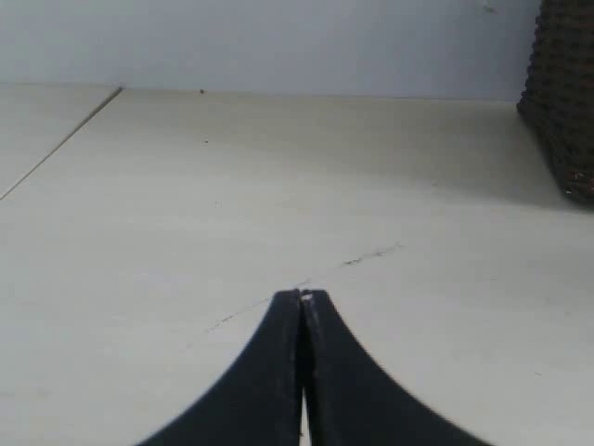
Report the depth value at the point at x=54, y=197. From the lens, the point at x=54, y=197 is about 46.9 cm away.
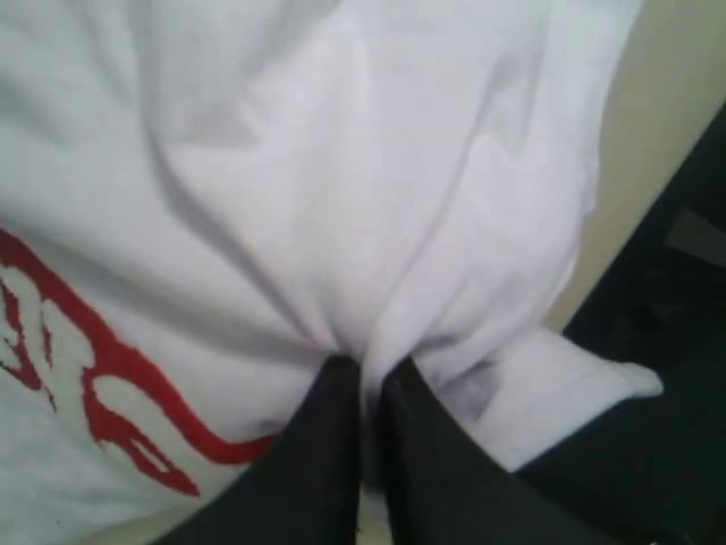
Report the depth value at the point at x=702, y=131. From the lens, the point at x=702, y=131 is about 18.8 cm away.
